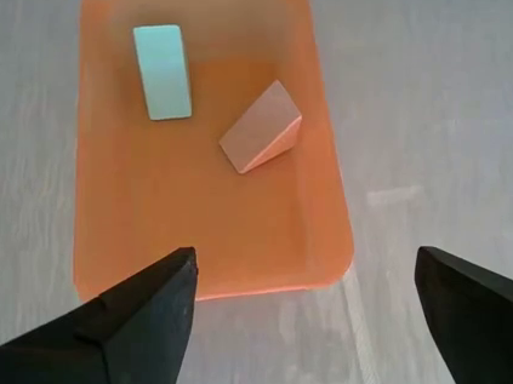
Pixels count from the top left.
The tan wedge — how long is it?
Around 2 inches.
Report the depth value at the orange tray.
Around 10 inches.
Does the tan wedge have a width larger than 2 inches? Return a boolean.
False
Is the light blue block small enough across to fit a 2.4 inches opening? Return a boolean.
True
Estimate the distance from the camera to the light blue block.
Around 10 inches.
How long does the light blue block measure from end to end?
Around 2 inches.
